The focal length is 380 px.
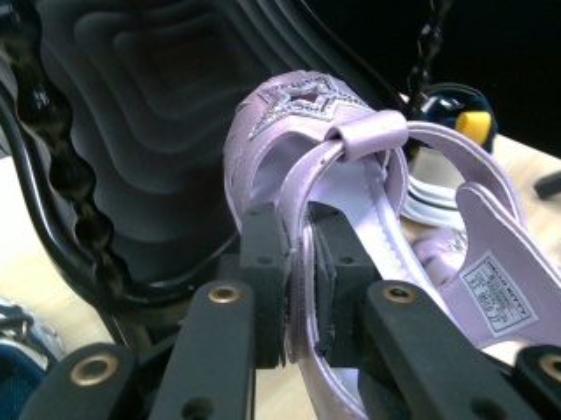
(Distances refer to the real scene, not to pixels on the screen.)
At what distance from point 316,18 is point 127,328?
11.32 inches

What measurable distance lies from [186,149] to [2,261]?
0.22 m

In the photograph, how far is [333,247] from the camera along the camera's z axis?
0.282ft

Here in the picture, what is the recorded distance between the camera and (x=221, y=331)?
6.1cm

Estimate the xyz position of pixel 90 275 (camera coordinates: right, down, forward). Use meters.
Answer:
(-0.092, 0.032, 0.177)

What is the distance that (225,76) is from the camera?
0.935 feet

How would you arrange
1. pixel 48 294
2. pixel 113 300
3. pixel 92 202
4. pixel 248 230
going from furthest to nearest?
pixel 48 294, pixel 113 300, pixel 92 202, pixel 248 230

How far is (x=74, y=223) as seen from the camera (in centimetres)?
15.0

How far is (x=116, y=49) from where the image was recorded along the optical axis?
0.26 m

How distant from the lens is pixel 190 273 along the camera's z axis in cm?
19.5

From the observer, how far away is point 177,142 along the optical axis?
0.24 metres

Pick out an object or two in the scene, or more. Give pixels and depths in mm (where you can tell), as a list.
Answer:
- sandal (304, 114)
- shelf (137, 114): 240 mm

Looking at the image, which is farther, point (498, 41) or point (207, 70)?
point (498, 41)

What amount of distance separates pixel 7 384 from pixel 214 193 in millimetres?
150

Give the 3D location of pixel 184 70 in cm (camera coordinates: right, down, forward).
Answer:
(-7.0, -10.1, 27.2)

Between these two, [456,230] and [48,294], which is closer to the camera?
[48,294]

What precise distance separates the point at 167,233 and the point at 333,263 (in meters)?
0.15

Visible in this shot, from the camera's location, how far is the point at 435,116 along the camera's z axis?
386mm
